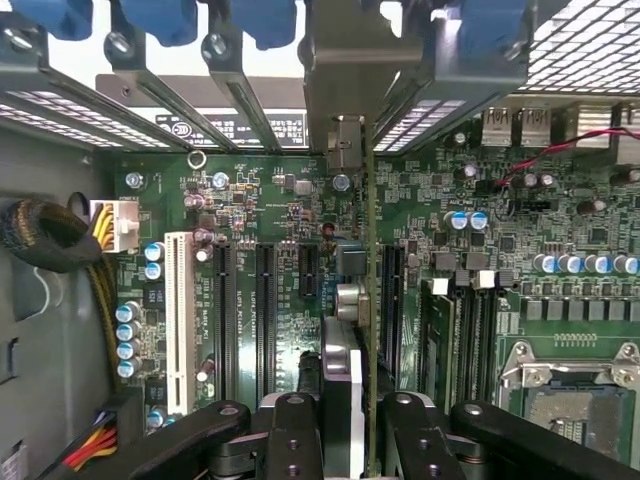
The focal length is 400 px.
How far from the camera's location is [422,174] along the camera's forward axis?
191 mm

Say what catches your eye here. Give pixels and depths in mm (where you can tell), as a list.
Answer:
- slot covers (235, 95): 102 mm
- board (251, 180): 190 mm
- gpu (370, 251)

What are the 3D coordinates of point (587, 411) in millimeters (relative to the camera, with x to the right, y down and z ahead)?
(137, 85, 199)

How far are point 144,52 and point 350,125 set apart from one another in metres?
0.062

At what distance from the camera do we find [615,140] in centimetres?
16.4

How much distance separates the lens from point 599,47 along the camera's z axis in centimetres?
11.1

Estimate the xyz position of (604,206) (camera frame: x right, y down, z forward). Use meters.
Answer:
(0.133, -0.018, 0.181)

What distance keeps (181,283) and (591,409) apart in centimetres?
21.4

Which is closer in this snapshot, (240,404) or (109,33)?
(109,33)

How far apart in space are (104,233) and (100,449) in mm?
92

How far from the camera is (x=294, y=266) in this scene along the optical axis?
193 millimetres

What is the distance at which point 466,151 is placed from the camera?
18.9cm

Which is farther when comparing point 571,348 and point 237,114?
point 571,348

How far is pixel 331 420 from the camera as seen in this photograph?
4.23 inches

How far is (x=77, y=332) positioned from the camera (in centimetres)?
17.3

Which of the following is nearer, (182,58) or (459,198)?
(182,58)

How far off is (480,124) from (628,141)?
5.9 centimetres

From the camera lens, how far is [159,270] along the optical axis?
7.27 inches
